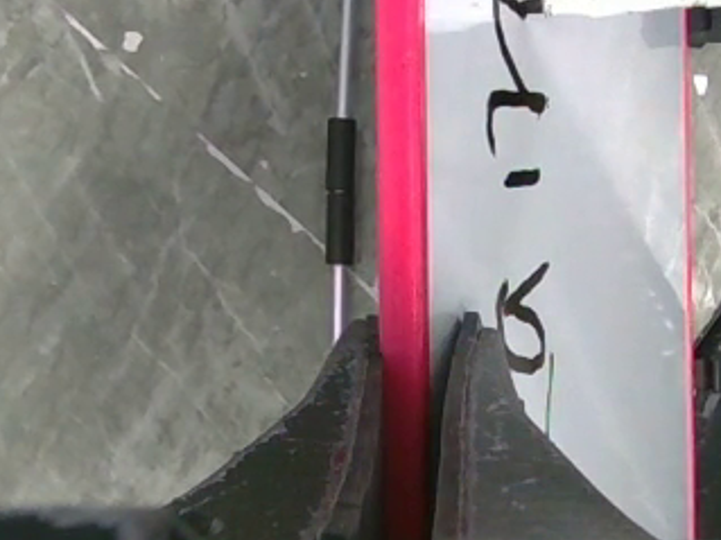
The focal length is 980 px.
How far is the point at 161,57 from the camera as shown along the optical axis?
34.1 cm

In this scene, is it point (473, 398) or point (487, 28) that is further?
point (487, 28)

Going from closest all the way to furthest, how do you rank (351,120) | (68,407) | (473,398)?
(473,398), (68,407), (351,120)

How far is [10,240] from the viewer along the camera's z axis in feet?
1.069

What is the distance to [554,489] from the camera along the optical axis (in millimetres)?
83

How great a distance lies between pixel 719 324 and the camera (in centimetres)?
42.8

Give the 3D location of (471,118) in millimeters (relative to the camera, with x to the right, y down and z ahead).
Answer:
(17, -23, 146)

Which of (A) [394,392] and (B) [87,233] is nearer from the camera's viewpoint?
(A) [394,392]

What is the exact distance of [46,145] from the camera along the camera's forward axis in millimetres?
329

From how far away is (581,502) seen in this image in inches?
3.17

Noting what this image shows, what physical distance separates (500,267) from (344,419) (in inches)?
2.51

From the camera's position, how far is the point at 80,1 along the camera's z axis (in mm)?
332

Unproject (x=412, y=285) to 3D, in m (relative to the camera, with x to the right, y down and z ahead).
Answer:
(0.007, 0.002, 0.127)

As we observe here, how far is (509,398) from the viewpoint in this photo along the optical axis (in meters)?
0.108

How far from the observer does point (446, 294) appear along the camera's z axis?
0.438 feet

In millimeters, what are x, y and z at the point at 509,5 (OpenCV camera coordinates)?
(26, -46, 167)

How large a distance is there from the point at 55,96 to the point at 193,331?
0.296 ft

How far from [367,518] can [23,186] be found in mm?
275

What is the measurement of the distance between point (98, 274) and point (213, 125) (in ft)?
0.210

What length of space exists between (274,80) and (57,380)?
12.6 centimetres

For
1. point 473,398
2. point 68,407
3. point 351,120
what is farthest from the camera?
point 351,120

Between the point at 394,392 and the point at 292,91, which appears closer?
the point at 394,392

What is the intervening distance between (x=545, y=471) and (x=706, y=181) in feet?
1.207
